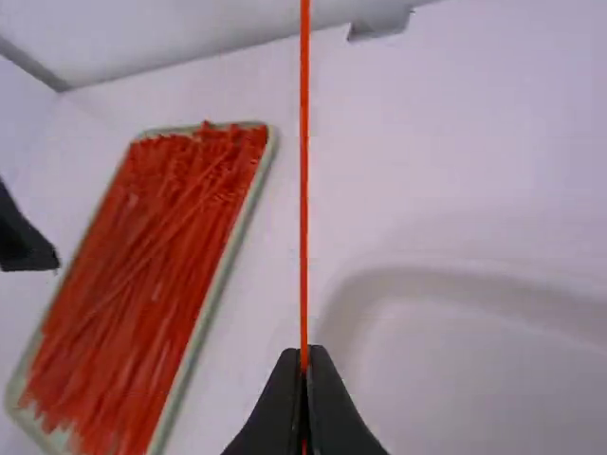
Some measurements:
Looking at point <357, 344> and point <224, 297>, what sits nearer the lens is point <357, 344>.
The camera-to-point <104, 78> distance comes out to 72.7 centimetres.
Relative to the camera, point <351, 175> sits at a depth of 32.0 centimetres.
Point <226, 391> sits 29.5 centimetres from the camera.
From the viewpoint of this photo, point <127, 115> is 59.2 centimetres away.
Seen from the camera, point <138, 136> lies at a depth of 52.1 centimetres.
